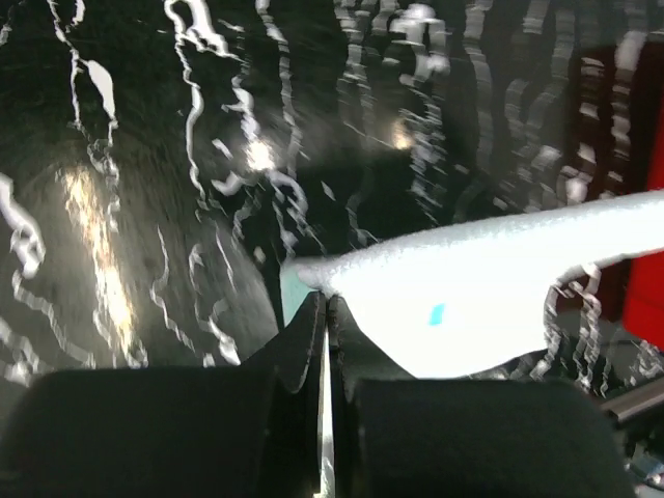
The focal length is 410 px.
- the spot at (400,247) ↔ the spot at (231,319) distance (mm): 147
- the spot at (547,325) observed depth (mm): 380
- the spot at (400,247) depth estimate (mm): 159
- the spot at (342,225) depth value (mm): 271
